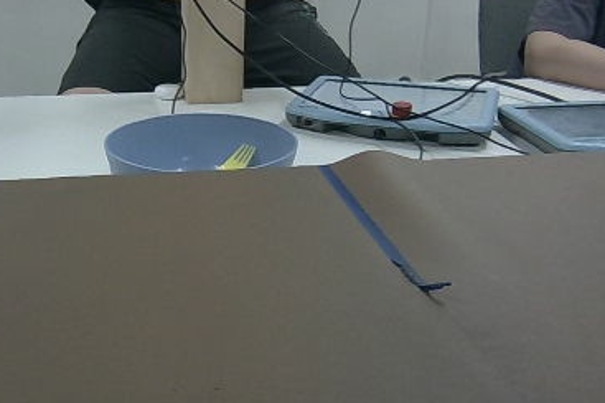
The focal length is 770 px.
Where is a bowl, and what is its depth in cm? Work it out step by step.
Position in the image: (193, 141)
Edge pixels: (104, 146), (295, 137)
Span in the image = √((295 - 104)² + (146 - 137)²) = 191 px
Physical span ≈ 19.7 cm
Depth = focal length · physical span / span in the image = 770 · 19.7 / 191 = 79.4 cm
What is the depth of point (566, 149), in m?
0.974
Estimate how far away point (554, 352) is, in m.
0.424
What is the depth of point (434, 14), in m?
2.578
